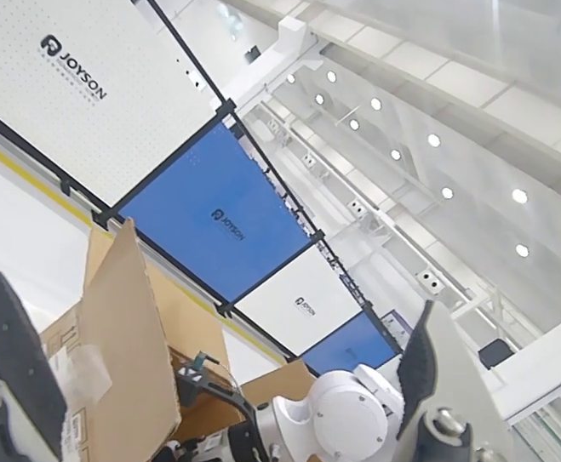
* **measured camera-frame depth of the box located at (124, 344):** 0.29m
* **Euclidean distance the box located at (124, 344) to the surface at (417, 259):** 7.63m
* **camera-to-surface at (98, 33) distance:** 2.11m
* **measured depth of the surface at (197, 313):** 0.65m
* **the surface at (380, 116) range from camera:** 8.23m
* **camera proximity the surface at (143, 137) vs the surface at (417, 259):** The surface at (143, 137)
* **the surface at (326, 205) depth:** 7.39m
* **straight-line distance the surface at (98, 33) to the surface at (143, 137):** 0.62m
